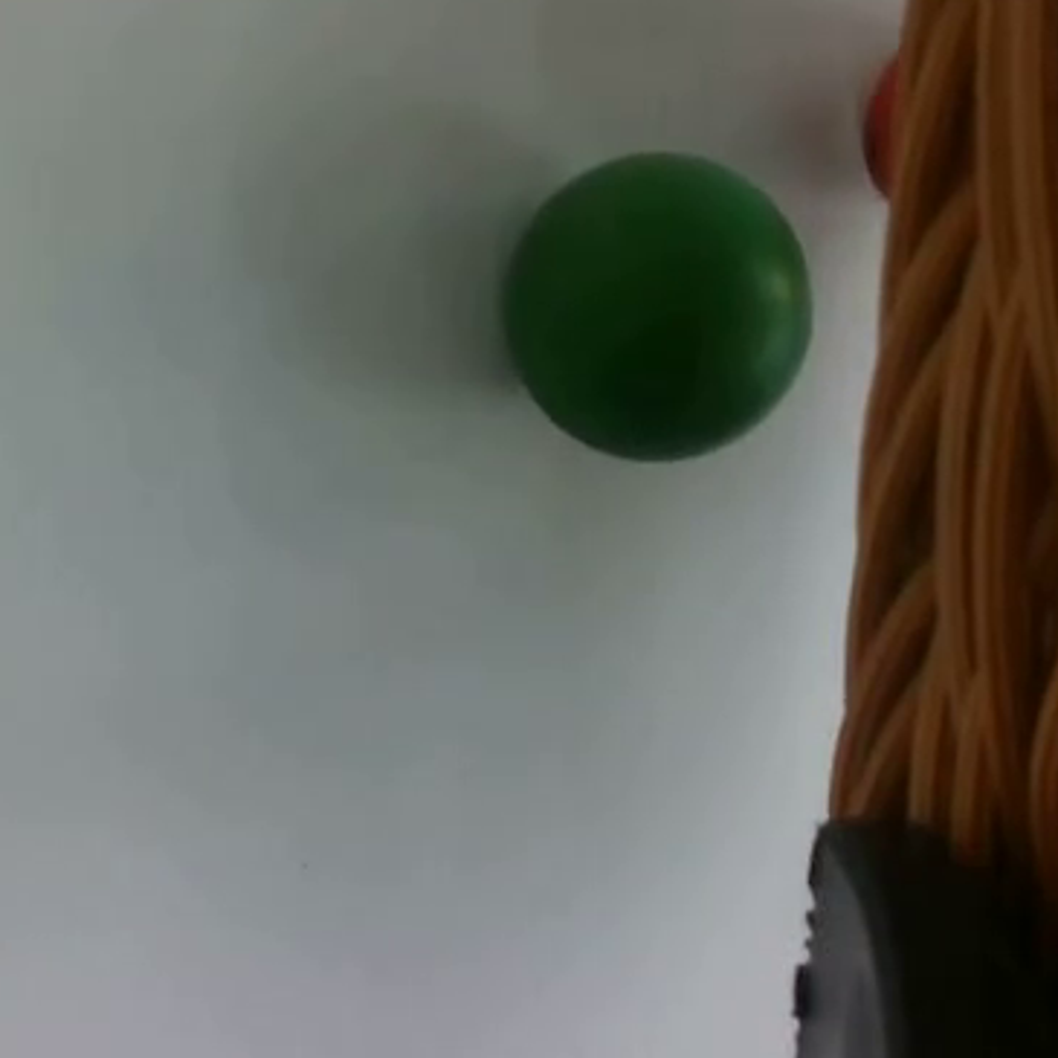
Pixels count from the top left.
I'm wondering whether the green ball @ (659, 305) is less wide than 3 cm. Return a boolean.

False

